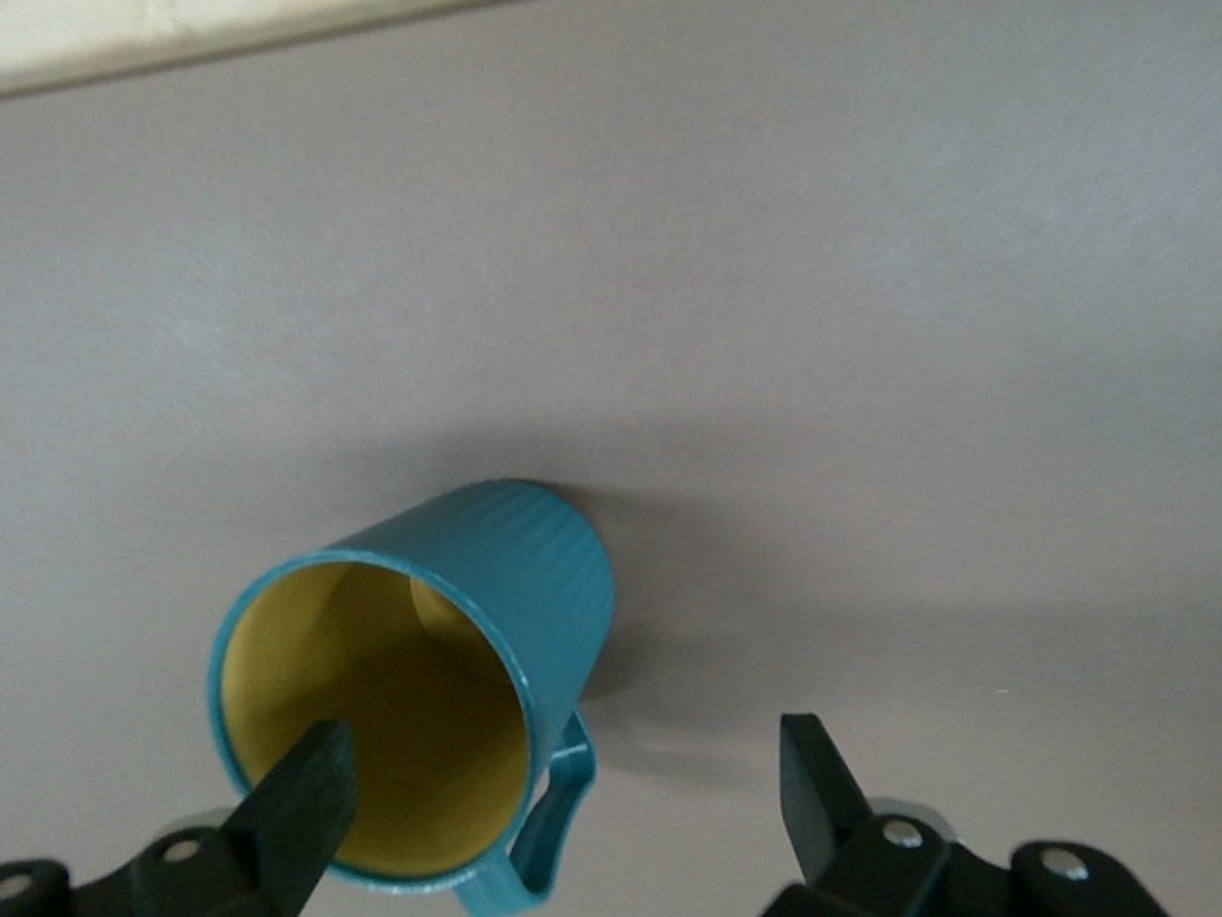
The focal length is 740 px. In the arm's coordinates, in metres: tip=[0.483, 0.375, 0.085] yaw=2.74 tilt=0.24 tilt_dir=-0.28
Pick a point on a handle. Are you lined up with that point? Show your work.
Handle: pixel (556, 818)
Spot straight below the gripper: (567, 730)
Gap right in the image ~ -0.016 m
Gap up in the image ~ -0.049 m
Image right, in the arm's axes = (cos(yaw), sin(yaw)) = (cos(2.74), sin(2.74)) = (-0.920, 0.391)
Image up, in the arm's axes = (-sin(yaw), cos(yaw)) = (-0.391, -0.920)
Move = gap right * image right + gap up * image up = -0.016 * (-0.920, 0.391) + (-0.049) * (-0.391, -0.920) = (0.034, 0.039) m
Goal = tip + move = (0.483, 0.375) + (0.034, 0.039) = (0.517, 0.414) m
Distance to move = sqrt(0.034**2 + 0.039**2) = 0.052 m
Lined up (within 0.02 m)? 0.052 >= 0.02, so no
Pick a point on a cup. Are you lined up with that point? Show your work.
Cup: pixel (487, 593)
Spot straight below the gripper: (567, 730)
Gap right in the image ~ -0.016 m
Gap up in the image ~ 0.032 m
Image right, in the arm's axes = (cos(yaw), sin(yaw)) = (cos(2.74), sin(2.74)) = (-0.920, 0.391)
Image up, in the arm's axes = (-sin(yaw), cos(yaw)) = (-0.391, -0.920)
Move = gap right * image right + gap up * image up = -0.016 * (-0.920, 0.391) + 0.032 * (-0.391, -0.920) = (0.002, -0.036) m
Goal = tip + move = (0.483, 0.375) + (0.002, -0.036) = (0.485, 0.339) m
Distance to move = sqrt(0.002**2 + (-0.036)**2) = 0.036 m
Lined up (within 0.02 m)? 0.036 >= 0.02, so no
